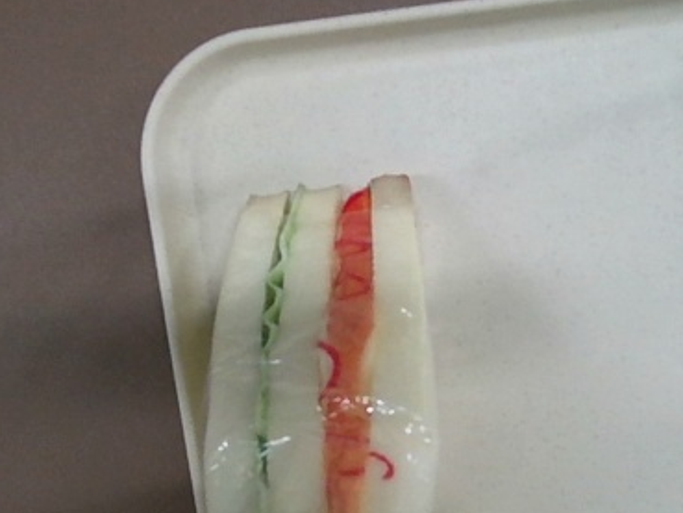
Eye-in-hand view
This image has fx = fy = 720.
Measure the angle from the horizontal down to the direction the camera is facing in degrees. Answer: about 83 degrees
